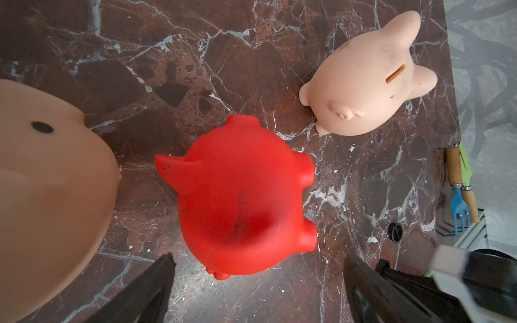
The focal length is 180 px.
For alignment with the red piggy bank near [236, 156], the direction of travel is left.
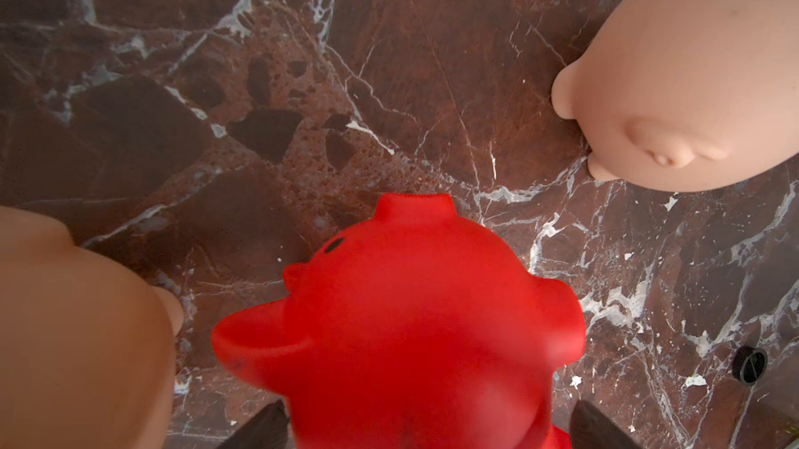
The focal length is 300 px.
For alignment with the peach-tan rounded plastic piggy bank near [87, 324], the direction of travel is left.
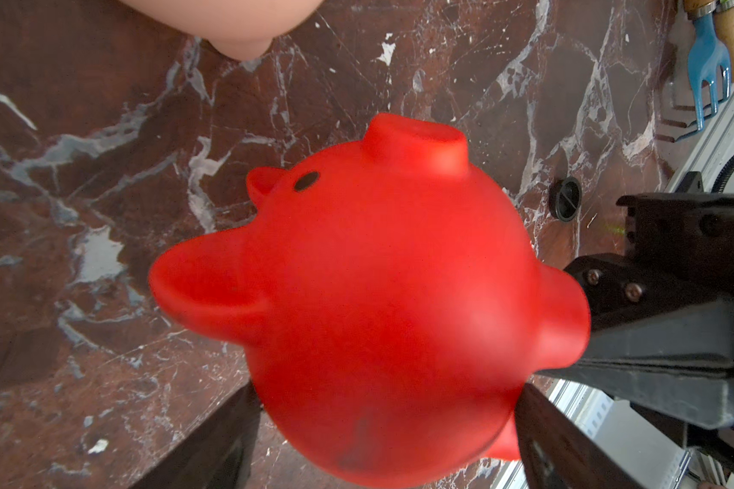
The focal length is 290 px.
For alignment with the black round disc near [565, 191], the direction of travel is right.
